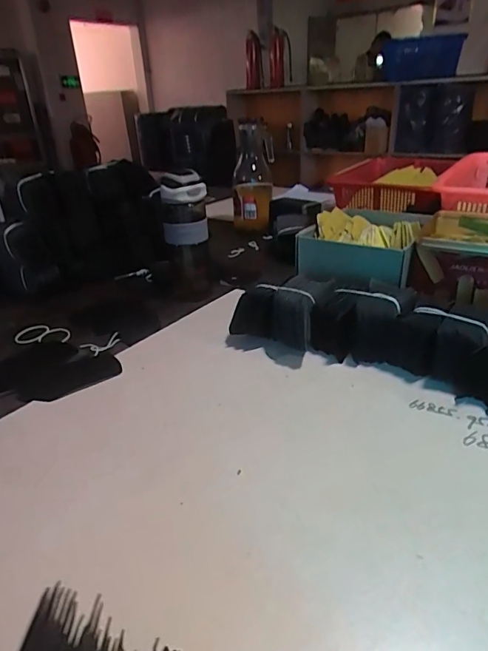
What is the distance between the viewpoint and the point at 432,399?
1.694 feet

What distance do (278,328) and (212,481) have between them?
259mm

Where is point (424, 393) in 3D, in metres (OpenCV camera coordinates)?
(0.215, 0.082, 0.524)

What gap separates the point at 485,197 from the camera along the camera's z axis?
2.728ft

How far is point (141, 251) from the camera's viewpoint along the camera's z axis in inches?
36.59

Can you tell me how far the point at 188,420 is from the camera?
1.655ft

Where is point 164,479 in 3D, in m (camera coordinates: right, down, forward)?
(-0.079, 0.153, 0.437)

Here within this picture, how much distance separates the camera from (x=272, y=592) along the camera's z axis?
0.335m

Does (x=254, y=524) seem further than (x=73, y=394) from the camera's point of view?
No

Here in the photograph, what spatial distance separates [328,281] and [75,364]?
1.264 ft

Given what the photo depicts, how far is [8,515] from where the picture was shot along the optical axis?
1.357 feet

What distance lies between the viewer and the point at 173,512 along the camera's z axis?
403 mm

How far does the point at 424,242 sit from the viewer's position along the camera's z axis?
0.687 m

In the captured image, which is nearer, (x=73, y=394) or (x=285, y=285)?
(x=73, y=394)

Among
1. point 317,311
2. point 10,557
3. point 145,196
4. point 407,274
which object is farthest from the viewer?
point 145,196

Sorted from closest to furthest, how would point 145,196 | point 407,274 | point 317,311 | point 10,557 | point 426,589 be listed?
point 426,589 < point 10,557 < point 317,311 < point 407,274 < point 145,196

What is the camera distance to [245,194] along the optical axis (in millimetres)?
1111

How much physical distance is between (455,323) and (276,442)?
0.272 meters

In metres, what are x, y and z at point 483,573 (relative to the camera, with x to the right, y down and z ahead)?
(0.183, 0.189, 0.335)

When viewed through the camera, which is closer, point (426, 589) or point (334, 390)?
point (426, 589)

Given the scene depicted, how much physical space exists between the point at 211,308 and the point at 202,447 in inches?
13.32

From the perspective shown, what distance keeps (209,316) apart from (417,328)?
33.2cm

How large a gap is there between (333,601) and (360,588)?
2.3cm
